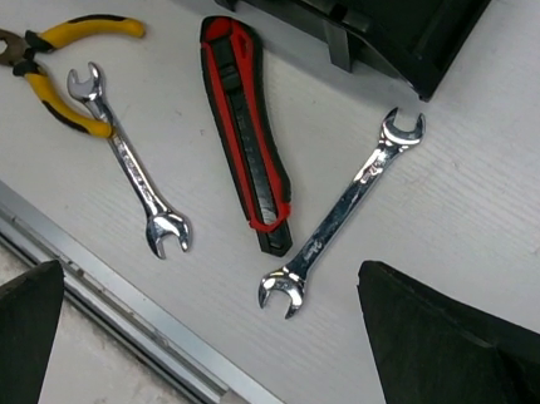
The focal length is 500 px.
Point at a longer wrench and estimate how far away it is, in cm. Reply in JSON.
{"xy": [340, 212], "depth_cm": 29.8}
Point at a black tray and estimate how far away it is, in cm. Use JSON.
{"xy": [460, 5], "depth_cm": 25.4}
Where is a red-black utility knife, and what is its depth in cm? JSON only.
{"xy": [246, 131], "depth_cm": 30.5}
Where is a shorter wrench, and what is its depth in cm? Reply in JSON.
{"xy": [127, 162], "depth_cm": 34.1}
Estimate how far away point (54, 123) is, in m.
0.36
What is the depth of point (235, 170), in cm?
30.7
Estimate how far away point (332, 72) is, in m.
0.31
